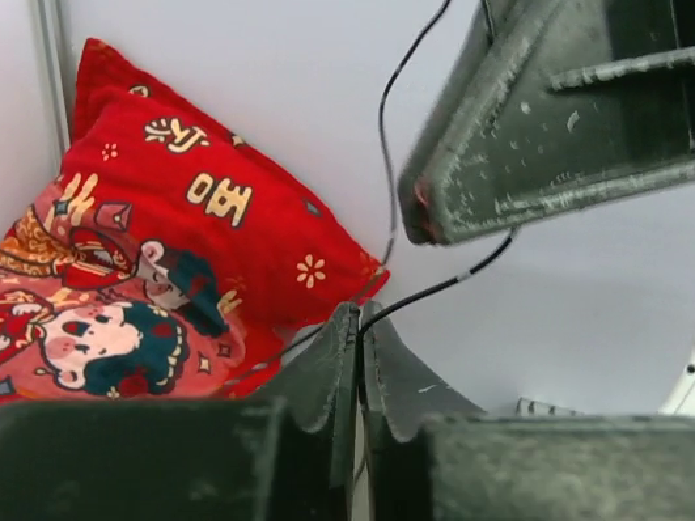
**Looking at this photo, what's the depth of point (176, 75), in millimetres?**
688 millimetres

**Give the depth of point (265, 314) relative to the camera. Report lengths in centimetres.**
71.6 centimetres

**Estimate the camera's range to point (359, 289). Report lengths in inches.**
27.6 inches

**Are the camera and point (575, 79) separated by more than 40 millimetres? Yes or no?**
Yes

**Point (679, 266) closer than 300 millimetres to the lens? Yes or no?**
No

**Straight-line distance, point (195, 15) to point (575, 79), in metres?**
0.665 metres

